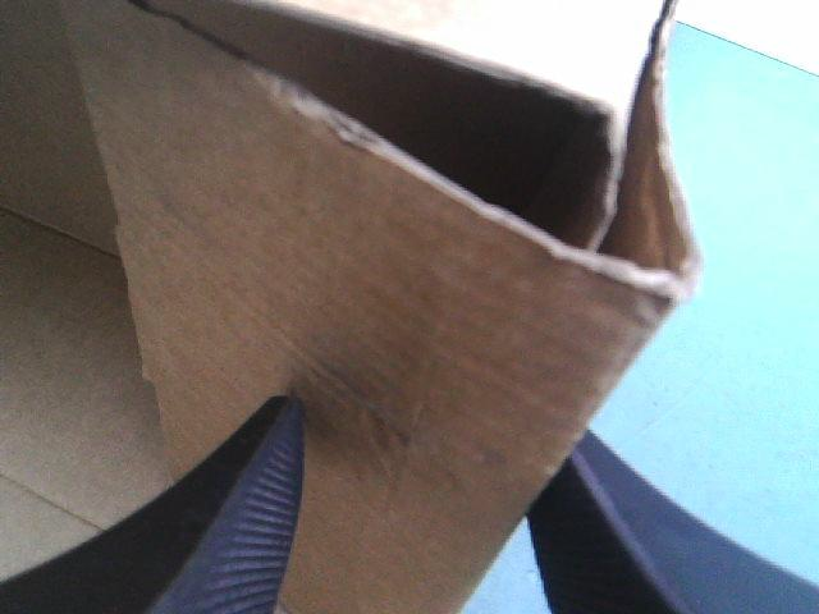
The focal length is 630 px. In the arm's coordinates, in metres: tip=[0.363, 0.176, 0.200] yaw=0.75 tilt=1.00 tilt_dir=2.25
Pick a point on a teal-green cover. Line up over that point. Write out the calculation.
Teal-green cover: pixel (755, 256)
Where the gripper would land: (415, 443)
Gap right in the image ≈ 0.191 m
Gap up in the image ≈ 0.158 m
Image right, in the arm's axes = (cos(yaw), sin(yaw)) = (cos(0.75), sin(0.75)) = (0.732, 0.682)
Image up, in the arm's axes = (-sin(yaw), cos(yaw)) = (-0.682, 0.732)
Move = gap right × image right + gap up × image up = 0.191 × (0.732, 0.682) + 0.158 × (-0.682, 0.732) = (0.032, 0.246) m
New position = tip + move = (0.363, 0.176) + (0.032, 0.246) = (0.395, 0.422) m
Length of the move = √(0.032² + 0.246²) = 0.248 m
Lined up before the move (within 0.02 m)? 0.248 ≥ 0.02, so no
